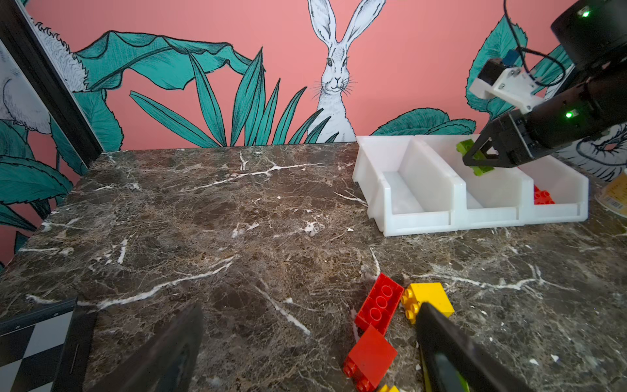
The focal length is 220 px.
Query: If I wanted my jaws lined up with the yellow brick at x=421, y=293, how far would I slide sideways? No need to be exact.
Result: In the left-right direction, the yellow brick at x=421, y=293 is displaced from the claw by 132 mm to the right.
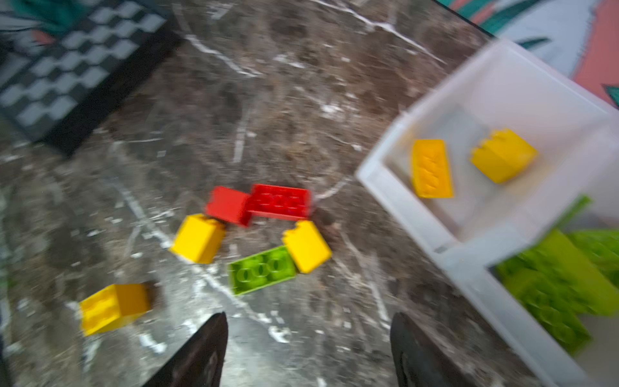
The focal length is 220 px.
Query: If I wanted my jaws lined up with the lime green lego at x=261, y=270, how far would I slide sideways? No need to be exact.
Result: In the left-right direction, the lime green lego at x=261, y=270 is displaced from the claw by 49 mm to the left.
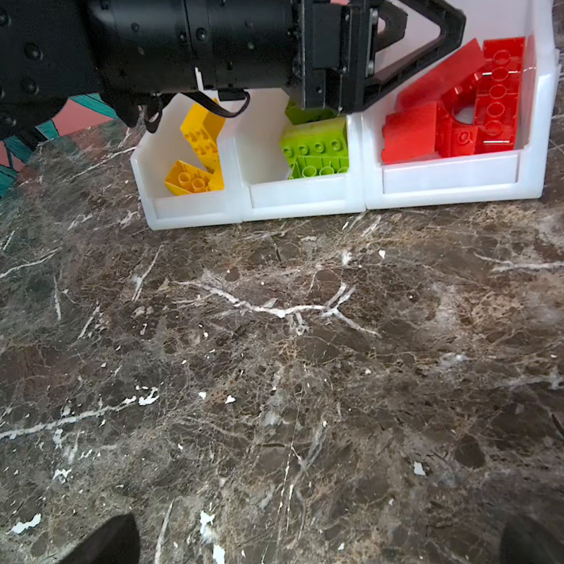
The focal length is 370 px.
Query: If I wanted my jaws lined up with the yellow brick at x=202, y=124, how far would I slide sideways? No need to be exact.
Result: In the left-right direction, the yellow brick at x=202, y=124 is displaced from the claw by 121 mm to the left.
